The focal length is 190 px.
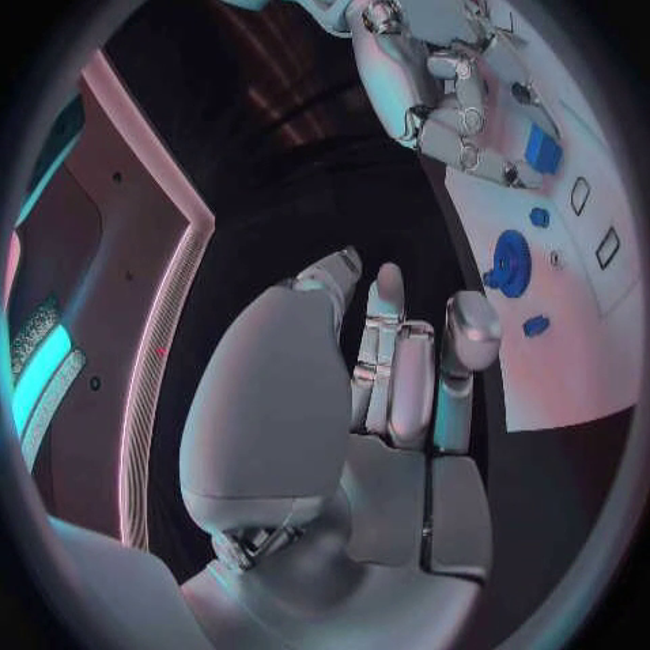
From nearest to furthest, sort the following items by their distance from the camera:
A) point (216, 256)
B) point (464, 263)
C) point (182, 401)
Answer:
point (464, 263) → point (182, 401) → point (216, 256)

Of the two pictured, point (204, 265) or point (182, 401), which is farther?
point (204, 265)

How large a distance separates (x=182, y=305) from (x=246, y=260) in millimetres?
577

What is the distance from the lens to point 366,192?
2.879 ft

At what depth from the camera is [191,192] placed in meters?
1.209

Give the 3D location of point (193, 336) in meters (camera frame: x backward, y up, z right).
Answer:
(-0.944, -0.055, -0.785)

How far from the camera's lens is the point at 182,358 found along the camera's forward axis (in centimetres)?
91.4

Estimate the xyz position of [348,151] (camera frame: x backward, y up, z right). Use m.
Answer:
(-1.024, 0.928, 0.155)

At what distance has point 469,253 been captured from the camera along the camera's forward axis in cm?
26.0

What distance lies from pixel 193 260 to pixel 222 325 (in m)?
0.701

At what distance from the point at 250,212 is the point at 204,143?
2.128 feet

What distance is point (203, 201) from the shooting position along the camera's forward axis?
1.340 m

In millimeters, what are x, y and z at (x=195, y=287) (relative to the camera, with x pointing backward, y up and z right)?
(-1138, 217, -941)

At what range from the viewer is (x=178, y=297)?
105.7 cm

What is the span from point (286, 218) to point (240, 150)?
0.680 meters

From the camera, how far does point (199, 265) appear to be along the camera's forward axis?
1241mm

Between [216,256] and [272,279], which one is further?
[216,256]

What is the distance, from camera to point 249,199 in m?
1.337

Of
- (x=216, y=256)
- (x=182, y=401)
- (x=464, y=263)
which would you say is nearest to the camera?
(x=464, y=263)

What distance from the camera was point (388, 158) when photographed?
0.917 m

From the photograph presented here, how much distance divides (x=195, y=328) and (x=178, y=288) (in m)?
0.346

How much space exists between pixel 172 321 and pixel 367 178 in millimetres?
1428
